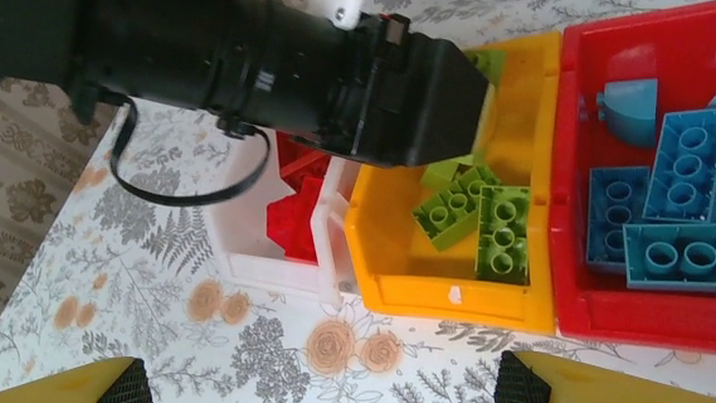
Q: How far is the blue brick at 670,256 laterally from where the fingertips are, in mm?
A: right 178 millimeters
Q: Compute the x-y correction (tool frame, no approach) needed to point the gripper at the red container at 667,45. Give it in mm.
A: right 205 millimeters / up 28 millimeters
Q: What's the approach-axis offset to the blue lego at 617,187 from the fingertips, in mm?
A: 193 millimeters
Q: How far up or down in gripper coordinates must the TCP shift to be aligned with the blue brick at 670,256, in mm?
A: down 62 millimeters
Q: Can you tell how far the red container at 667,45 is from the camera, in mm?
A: 283 millimeters
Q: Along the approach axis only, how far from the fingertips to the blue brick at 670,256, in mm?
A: 137 millimeters
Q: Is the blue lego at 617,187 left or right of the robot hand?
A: right
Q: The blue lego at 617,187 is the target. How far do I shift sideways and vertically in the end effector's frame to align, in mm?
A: right 179 millimeters / down 50 millimeters
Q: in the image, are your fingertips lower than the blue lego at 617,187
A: yes
